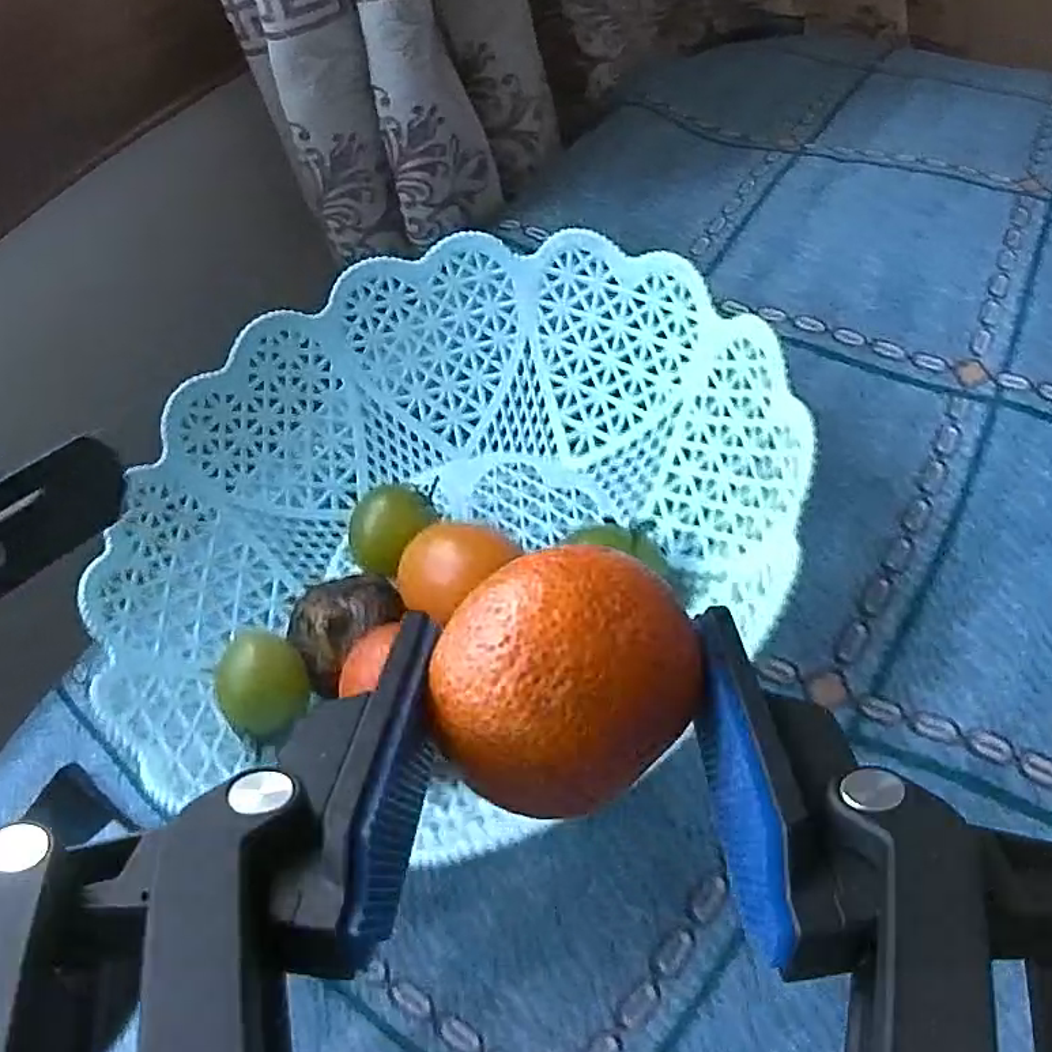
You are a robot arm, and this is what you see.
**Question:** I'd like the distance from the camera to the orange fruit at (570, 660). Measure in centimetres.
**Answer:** 9.7 cm or so.

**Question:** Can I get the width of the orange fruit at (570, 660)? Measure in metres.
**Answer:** 0.036 m, roughly.

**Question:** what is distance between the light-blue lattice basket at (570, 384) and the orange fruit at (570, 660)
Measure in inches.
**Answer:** Roughly 7.8 in.

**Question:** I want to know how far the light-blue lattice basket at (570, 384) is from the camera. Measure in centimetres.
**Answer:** Somewhere near 29.0 cm.

